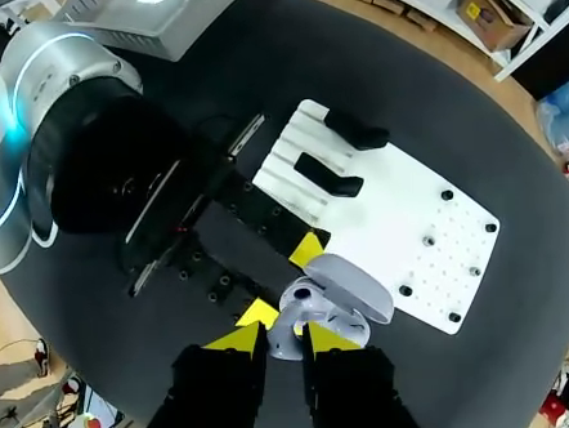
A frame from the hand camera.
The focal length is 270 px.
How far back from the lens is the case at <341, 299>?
That's 0.119m.
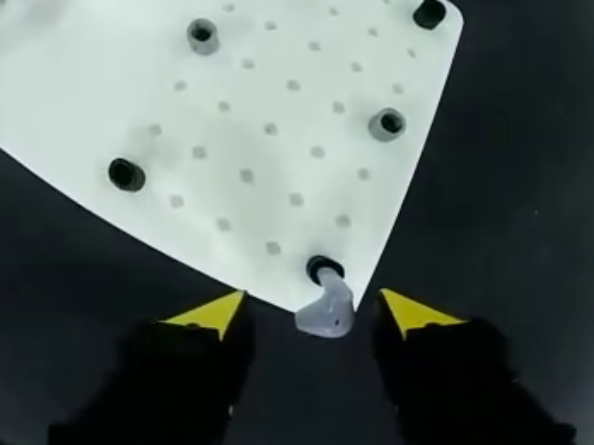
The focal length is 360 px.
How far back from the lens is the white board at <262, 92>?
That's 0.132m.
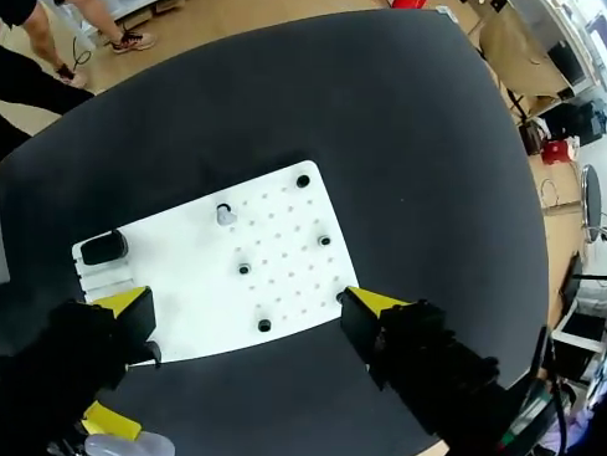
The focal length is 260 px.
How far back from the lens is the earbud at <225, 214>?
That's 0.210m.
